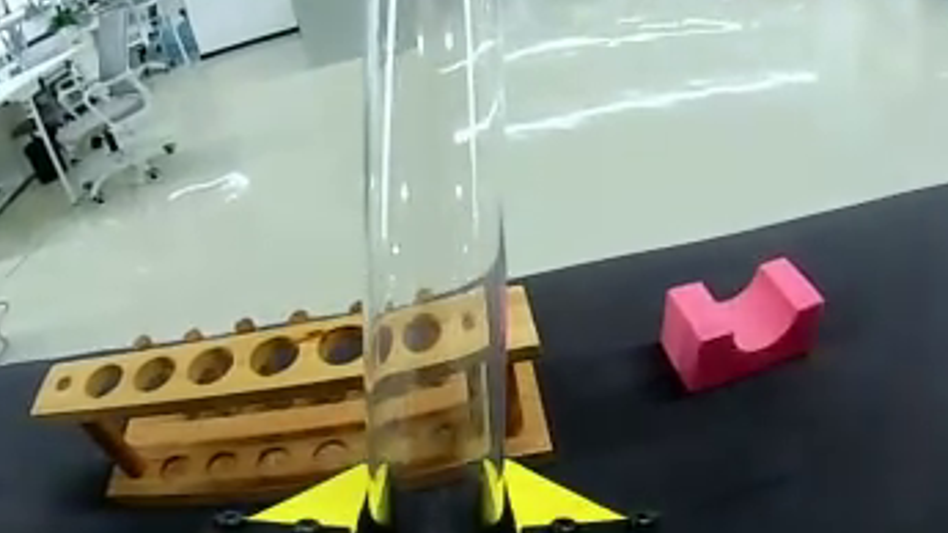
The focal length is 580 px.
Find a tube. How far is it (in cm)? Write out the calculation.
Position in the image: (438, 262)
Edge pixels: (366, 317), (504, 317)
Apparent span = 504 - 366 = 138 px
Real span ≈ 2.3 cm
Distance from the camera = focal length * real span / apparent span = 580 * 2.3 / 138 = 9.7 cm
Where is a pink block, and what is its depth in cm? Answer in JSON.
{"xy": [718, 344], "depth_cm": 25.6}
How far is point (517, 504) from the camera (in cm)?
9.1
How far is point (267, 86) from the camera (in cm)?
356.0
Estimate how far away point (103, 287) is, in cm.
196.1
